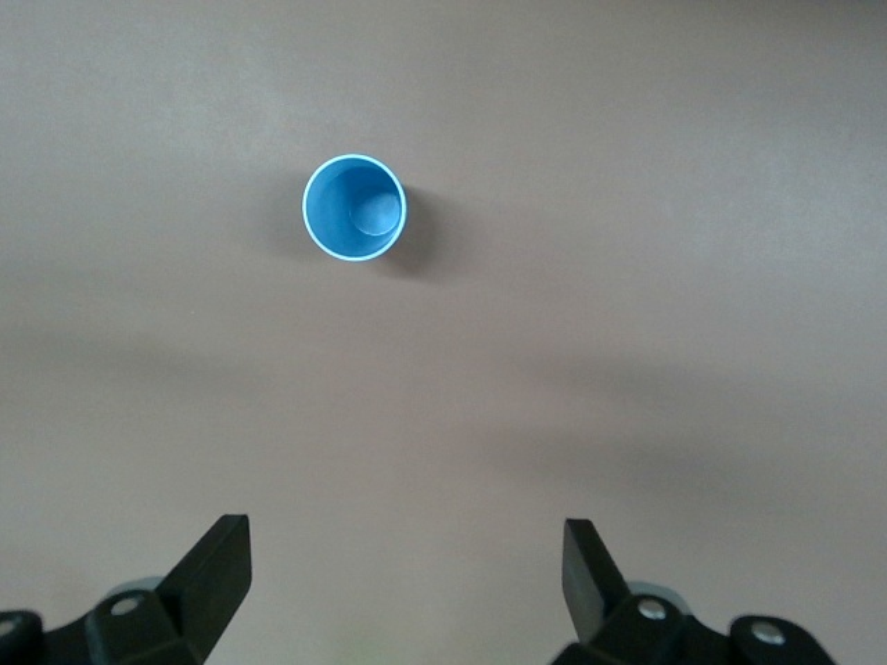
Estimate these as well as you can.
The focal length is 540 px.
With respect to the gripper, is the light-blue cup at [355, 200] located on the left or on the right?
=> left
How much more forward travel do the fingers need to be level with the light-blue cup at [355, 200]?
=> about 35.3 centimeters
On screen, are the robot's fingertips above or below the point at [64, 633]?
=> above
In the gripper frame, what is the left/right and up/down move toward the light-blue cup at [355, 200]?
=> left: 7.1 centimeters, then up: 14.5 centimeters
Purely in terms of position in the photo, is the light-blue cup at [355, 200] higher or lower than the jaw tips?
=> higher
